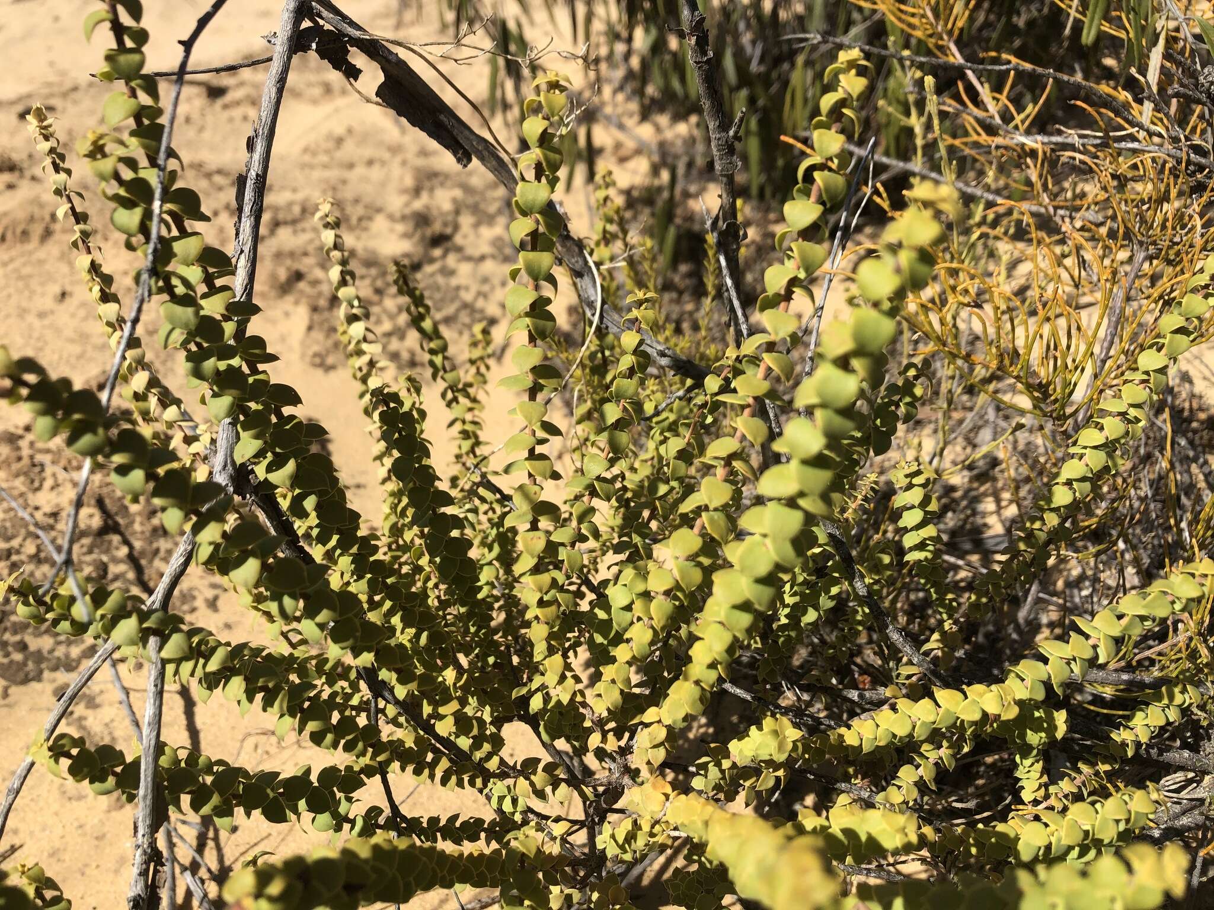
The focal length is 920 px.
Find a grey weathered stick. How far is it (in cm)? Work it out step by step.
Position in the image: (1112, 332)
Edges: (1078, 428), (1141, 246)
Apparent size = sqrt((1141 - 1078)**2 + (428 - 246)**2) = 193 px
Real size ~ 12.0 cm
Distance = focal length * real size / apparent size = 920 * 12.0 / 193 = 57.2 cm
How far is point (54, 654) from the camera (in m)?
0.661
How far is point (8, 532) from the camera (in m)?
0.710
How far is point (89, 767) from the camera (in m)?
0.338
